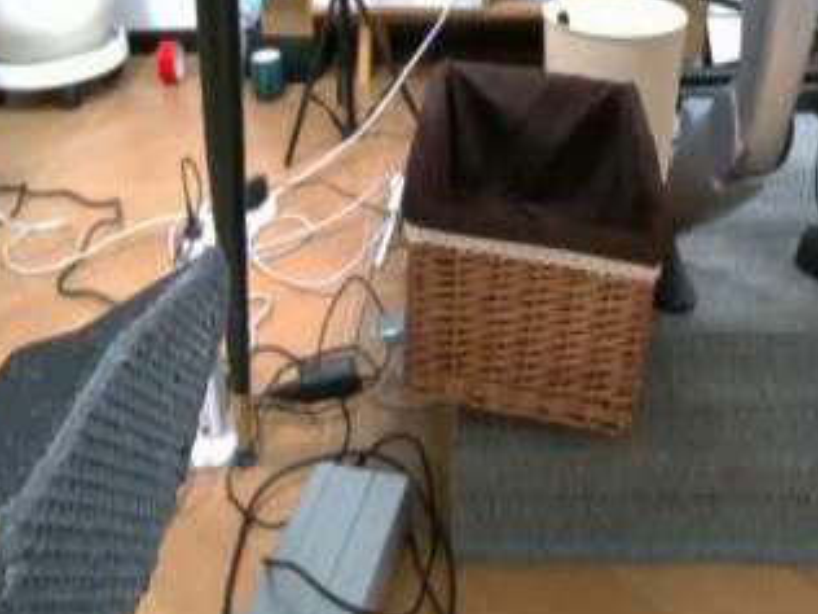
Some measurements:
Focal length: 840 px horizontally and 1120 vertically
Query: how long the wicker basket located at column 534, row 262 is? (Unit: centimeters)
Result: around 29.2 centimeters
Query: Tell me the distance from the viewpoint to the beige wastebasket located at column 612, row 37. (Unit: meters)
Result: Estimated at 1.303 meters.
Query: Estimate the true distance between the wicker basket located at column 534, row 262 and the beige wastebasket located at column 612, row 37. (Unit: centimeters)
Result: roughly 44.9 centimeters
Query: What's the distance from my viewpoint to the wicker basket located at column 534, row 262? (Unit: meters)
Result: That's 0.963 meters.
